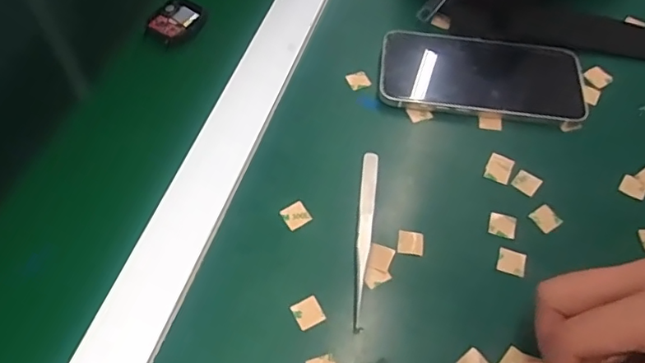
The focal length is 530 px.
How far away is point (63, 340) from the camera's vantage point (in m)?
1.024

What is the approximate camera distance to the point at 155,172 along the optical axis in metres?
1.098

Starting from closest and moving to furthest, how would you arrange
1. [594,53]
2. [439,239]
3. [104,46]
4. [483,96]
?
[439,239] < [483,96] < [594,53] < [104,46]

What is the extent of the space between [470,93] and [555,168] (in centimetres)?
7.6

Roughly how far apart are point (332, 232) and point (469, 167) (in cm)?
12.2

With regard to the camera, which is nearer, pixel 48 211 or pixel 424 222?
pixel 424 222

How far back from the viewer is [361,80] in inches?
15.65

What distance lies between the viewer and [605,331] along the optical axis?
240 mm

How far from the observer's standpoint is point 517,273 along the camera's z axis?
31.8cm

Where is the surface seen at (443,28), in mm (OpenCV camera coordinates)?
(98, -124, 436)

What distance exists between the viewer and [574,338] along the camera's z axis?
247mm

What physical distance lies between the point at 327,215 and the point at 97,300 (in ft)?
2.731

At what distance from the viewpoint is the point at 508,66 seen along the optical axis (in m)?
0.400

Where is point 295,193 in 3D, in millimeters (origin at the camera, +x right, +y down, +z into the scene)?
(-22, 9, 428)

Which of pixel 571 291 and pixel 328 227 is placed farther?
pixel 328 227

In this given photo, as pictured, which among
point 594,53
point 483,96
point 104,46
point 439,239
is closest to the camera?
point 439,239

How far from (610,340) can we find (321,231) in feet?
0.756

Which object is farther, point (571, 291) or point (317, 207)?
point (317, 207)

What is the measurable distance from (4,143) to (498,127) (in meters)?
0.947

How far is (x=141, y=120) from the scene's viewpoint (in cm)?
106.2

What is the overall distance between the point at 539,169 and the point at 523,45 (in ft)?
0.360

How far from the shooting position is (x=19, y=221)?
1.017m

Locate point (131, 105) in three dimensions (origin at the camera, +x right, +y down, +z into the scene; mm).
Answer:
(-382, -151, 1047)
